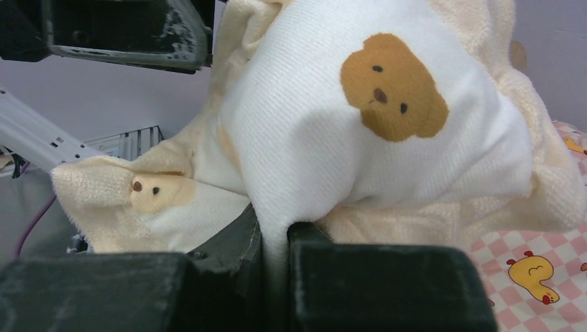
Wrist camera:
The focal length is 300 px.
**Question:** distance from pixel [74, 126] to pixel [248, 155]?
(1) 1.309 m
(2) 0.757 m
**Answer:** (2)

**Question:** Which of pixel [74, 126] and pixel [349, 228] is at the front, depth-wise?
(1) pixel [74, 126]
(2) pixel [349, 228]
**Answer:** (2)

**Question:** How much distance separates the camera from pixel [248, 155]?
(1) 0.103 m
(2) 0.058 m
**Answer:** (1)

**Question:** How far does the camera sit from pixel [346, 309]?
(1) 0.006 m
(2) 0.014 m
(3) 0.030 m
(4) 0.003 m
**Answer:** (3)

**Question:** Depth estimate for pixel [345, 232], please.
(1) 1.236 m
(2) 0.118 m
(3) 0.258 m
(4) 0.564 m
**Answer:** (2)

